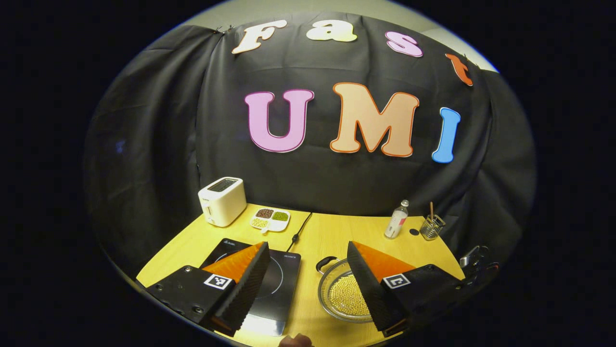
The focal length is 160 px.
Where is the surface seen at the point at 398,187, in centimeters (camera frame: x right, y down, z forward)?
(42.5, 6.3, 63.1)

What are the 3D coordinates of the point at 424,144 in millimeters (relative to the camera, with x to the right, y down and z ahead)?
(519, -157, 532)

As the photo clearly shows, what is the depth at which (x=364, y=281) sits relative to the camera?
8.2cm

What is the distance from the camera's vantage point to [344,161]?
624 mm

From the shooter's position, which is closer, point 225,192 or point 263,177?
point 225,192

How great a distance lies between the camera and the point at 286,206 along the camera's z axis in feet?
2.464

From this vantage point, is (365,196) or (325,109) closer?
(325,109)

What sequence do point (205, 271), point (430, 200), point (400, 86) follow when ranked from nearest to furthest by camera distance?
1. point (205, 271)
2. point (400, 86)
3. point (430, 200)

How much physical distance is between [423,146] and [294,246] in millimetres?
711

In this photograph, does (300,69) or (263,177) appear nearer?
(300,69)

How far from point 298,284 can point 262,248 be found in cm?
33.4

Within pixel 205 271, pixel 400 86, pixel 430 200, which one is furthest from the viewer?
pixel 430 200

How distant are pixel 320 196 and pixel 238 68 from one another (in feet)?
2.698

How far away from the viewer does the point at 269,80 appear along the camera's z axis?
53.6 centimetres

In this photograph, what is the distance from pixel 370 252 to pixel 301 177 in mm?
579

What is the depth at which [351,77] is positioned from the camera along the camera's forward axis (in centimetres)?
48.6

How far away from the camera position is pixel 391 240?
52.3 cm

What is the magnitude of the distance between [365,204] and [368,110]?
1.555 feet

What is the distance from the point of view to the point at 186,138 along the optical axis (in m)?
0.608

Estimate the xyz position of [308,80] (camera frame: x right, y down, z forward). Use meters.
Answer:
(0.003, -0.442, 0.520)

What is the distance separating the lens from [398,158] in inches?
22.84

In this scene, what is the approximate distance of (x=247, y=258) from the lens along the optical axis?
104mm

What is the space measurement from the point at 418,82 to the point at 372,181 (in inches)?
22.95
